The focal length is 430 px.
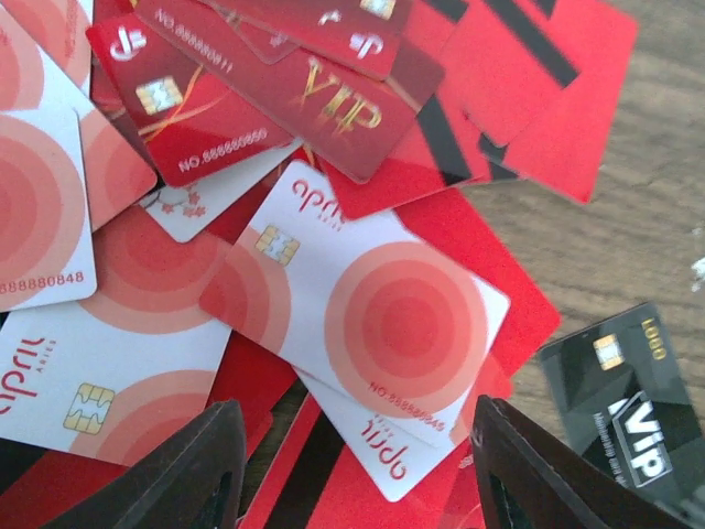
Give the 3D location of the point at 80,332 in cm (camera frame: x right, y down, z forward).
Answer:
(-7.4, 1.7, 11.4)

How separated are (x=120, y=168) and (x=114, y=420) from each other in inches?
2.71

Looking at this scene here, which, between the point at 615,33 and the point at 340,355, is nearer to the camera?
the point at 340,355

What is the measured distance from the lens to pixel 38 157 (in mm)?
117

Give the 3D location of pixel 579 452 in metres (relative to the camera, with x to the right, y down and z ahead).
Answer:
(0.077, 0.064, 0.147)

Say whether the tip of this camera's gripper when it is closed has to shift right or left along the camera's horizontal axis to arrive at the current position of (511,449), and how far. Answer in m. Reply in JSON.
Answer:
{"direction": "right", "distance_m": 0.026}

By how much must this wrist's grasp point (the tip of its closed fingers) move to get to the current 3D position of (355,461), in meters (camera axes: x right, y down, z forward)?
(-0.001, 0.022, 0.032)

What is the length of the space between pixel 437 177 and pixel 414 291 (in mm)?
39

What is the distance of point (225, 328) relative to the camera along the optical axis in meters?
0.124

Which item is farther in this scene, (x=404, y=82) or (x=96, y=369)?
(x=404, y=82)

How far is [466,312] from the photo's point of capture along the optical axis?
143 mm

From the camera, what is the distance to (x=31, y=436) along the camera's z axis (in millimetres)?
106

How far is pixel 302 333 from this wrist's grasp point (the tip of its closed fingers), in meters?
0.041

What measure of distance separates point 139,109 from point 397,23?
8.9 centimetres

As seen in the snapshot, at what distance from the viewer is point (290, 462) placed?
0.403 ft

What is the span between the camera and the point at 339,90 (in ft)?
0.452

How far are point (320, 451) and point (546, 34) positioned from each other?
170 millimetres

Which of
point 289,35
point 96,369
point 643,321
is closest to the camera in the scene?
point 96,369

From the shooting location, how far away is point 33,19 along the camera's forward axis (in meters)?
0.122

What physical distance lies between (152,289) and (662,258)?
18.1 centimetres

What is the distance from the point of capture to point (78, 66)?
0.123 meters

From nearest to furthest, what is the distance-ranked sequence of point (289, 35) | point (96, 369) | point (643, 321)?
point (96, 369) → point (289, 35) → point (643, 321)

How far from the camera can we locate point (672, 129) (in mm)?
173

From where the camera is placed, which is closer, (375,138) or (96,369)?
(96,369)

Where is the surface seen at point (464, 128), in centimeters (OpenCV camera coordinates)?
(3.7, -4.9, 15.0)

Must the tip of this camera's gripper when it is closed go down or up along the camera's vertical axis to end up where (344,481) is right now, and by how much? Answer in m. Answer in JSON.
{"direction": "down", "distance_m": 0.027}

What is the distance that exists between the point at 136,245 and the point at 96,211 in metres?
0.014
